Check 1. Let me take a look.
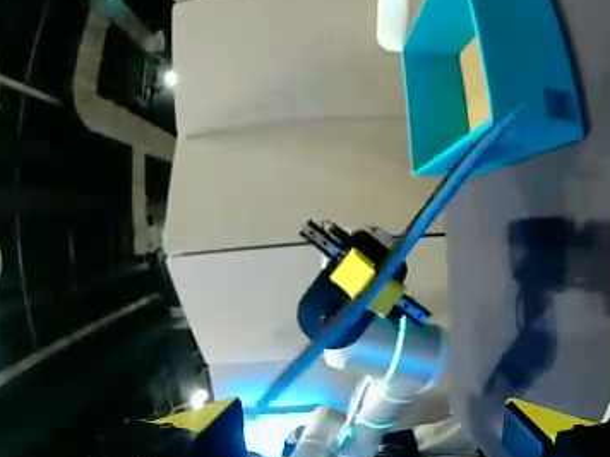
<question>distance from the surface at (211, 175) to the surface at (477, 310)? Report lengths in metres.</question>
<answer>1.49 m.</answer>
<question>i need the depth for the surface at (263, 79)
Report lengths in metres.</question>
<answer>1.83 m.</answer>
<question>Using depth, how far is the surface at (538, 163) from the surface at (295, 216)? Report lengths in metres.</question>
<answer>1.34 m.</answer>
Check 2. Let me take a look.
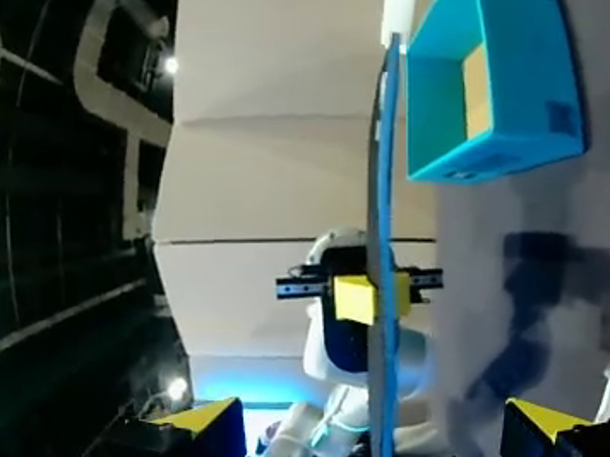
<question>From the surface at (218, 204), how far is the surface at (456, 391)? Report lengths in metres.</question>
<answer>1.38 m.</answer>
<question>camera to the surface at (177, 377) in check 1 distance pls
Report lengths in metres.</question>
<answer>5.60 m.</answer>
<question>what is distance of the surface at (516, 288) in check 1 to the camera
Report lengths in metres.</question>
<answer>0.55 m.</answer>
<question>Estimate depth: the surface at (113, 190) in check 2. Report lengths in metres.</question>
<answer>4.90 m.</answer>
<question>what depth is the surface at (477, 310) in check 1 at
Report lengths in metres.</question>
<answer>0.73 m.</answer>
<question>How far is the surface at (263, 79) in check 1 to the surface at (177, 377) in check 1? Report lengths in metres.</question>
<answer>5.39 m.</answer>
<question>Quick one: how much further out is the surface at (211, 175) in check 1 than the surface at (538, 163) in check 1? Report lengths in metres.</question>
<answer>1.39 m.</answer>
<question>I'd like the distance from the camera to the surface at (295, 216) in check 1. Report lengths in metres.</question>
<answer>1.74 m.</answer>
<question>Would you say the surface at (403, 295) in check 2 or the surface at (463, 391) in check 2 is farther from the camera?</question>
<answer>The surface at (463, 391) in check 2.</answer>
